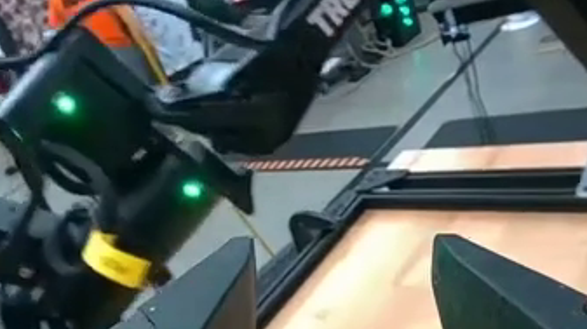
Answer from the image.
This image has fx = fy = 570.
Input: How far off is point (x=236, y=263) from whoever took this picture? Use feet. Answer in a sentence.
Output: I'd estimate 0.3 ft.
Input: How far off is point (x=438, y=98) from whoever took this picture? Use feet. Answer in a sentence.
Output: I'd estimate 12.1 ft.
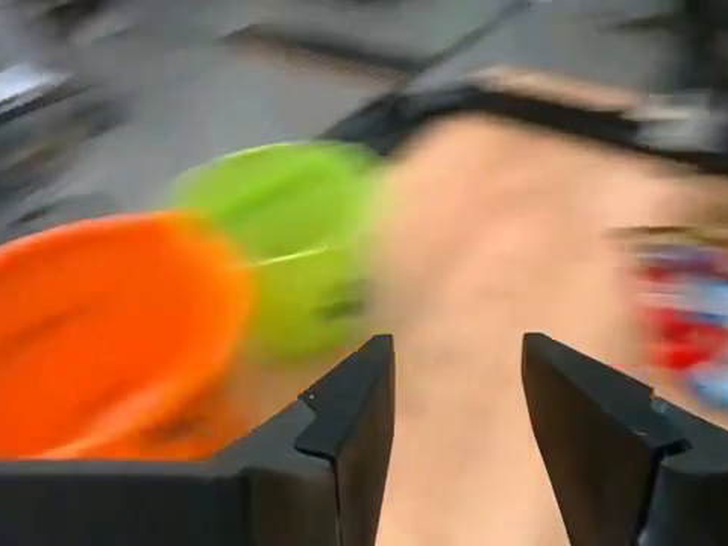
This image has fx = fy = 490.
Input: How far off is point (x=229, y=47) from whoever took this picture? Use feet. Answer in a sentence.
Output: I'd estimate 11.3 ft.
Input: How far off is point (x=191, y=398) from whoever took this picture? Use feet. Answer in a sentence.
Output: I'd estimate 0.8 ft.
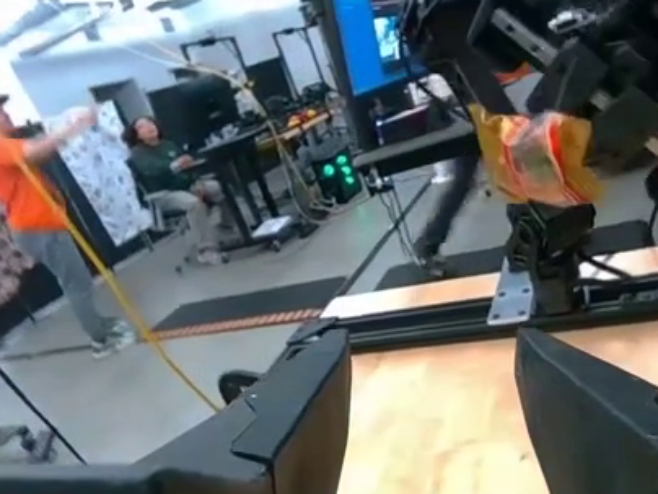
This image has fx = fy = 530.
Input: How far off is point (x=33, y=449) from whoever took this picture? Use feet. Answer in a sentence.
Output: I'd estimate 9.2 ft.
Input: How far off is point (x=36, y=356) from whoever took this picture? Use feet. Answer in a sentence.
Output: I'd estimate 14.7 ft.
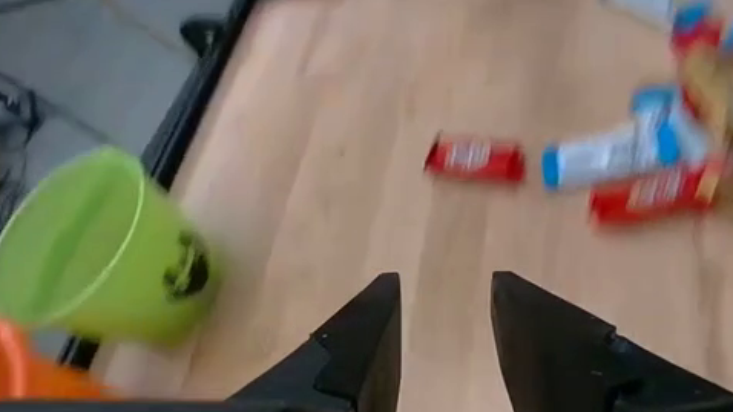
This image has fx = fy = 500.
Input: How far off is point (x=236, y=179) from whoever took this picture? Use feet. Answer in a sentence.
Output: I'd estimate 1.7 ft.
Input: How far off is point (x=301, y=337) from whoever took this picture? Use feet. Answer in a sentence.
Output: I'd estimate 1.3 ft.
